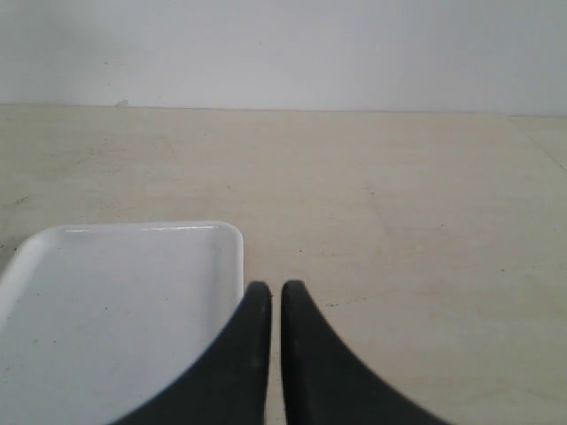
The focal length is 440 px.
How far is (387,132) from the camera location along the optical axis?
2.053ft

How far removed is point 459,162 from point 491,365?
303 mm

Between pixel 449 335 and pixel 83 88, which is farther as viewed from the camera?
pixel 83 88

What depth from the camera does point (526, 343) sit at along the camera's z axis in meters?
0.329

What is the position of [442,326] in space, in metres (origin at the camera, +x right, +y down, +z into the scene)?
(0.124, 0.102, 0.339)

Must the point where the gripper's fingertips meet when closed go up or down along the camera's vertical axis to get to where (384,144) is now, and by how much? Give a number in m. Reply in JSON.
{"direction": "up", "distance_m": 0.098}

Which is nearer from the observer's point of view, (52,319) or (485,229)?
(52,319)

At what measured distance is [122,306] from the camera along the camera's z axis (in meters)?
0.345

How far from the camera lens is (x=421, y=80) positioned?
0.653 meters

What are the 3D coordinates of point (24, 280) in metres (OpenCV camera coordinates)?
(-0.214, 0.072, 0.366)

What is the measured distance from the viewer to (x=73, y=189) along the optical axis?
1.584 ft

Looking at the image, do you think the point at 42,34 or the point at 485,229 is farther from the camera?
the point at 42,34

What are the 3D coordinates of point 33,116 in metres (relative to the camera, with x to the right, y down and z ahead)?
(-0.360, -0.112, 0.639)

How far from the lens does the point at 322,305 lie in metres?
0.352

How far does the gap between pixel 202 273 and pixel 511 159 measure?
426 mm

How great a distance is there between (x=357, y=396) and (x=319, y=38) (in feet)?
1.980

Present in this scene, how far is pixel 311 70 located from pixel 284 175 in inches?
8.13

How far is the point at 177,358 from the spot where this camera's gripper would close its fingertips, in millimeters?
219

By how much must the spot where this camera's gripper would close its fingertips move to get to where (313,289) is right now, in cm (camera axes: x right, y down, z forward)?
(2.7, 4.9, 24.7)

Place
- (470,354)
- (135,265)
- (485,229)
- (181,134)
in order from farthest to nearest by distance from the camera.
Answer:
(181,134), (485,229), (135,265), (470,354)

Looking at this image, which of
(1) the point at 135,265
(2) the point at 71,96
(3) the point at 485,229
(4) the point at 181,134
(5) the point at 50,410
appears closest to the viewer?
(5) the point at 50,410

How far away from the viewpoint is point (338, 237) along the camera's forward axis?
0.425 metres

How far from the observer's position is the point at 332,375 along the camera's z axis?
0.073m

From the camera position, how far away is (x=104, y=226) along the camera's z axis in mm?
420

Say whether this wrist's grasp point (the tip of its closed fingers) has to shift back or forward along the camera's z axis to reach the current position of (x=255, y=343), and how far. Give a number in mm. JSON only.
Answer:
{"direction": "back", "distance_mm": 37}

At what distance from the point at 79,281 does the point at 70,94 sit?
1.309ft

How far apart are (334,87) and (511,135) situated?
26.3 cm
